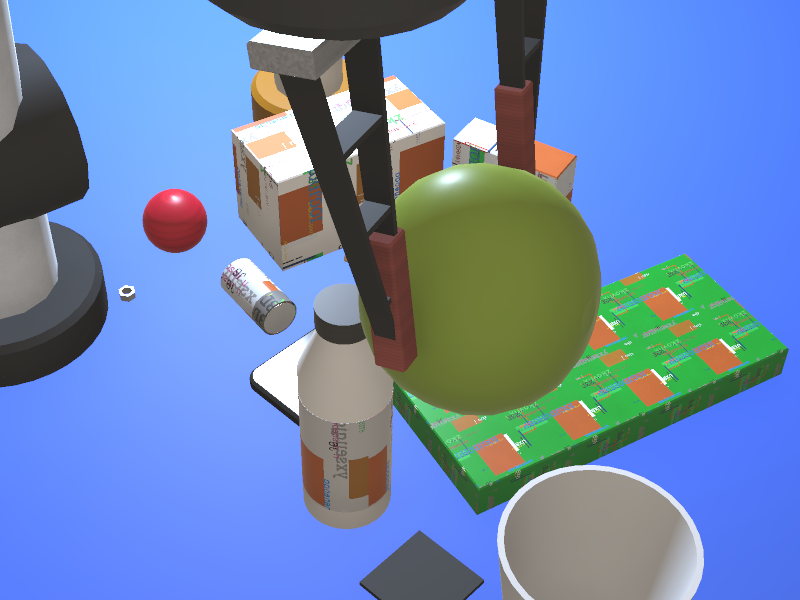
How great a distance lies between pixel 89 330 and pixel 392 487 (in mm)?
216

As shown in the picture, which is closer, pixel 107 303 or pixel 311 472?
pixel 311 472

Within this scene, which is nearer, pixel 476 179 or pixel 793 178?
pixel 476 179

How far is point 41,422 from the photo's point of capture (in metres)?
0.791

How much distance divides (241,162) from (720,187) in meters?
0.345

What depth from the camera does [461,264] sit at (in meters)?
0.319

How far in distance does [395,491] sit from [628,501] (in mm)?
168

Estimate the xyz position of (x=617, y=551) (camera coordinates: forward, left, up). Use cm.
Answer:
(65.3, -10.6, -12.3)

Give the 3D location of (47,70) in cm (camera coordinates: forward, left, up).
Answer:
(74.5, 19.6, 12.8)

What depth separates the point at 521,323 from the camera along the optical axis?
1.050 feet

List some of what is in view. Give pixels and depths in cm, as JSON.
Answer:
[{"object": "box", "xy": [616, 389], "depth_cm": 78.6}, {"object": "battery", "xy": [258, 296], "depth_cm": 83.7}]

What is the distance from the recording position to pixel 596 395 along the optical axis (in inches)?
30.80

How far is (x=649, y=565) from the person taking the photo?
64.1cm

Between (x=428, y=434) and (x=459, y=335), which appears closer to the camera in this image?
(x=459, y=335)

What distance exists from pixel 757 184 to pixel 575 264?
67.7 cm

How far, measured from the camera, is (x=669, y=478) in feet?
2.521

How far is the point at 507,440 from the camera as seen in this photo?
756 millimetres

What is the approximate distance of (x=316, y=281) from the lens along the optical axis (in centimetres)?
88.4
